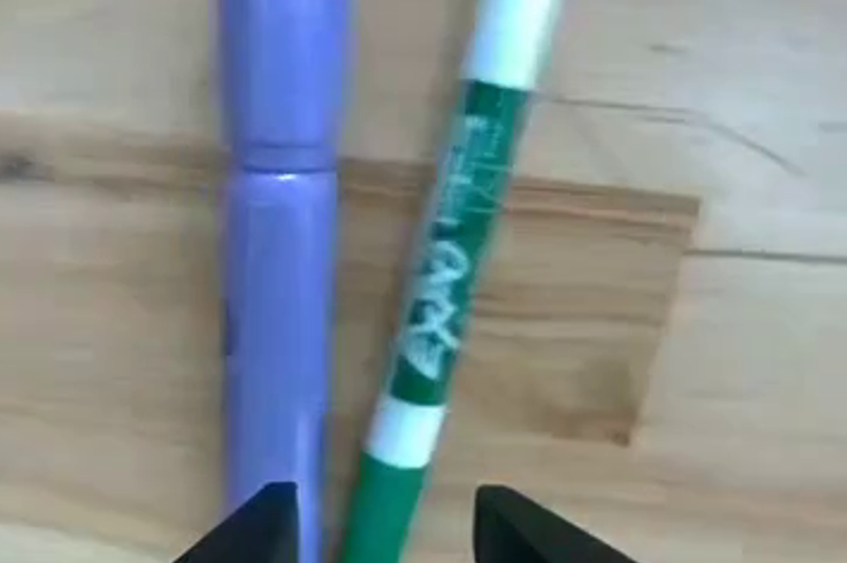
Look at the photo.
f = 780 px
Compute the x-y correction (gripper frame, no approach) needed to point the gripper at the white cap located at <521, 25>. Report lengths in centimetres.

1.5 centimetres right; 6.6 centimetres up

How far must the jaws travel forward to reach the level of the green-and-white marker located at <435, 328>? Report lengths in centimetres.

1.7 centimetres

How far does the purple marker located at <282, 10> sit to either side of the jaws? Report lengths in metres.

0.016 metres left

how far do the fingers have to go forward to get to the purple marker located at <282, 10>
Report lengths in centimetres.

0.8 centimetres

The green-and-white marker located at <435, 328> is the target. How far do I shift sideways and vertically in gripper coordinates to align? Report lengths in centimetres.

0.6 centimetres right; 2.4 centimetres up

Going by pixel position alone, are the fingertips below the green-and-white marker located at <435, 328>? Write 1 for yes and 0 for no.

1

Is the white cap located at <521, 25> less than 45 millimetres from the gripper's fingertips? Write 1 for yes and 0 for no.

0

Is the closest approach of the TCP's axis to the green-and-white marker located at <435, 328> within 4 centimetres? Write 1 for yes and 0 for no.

1

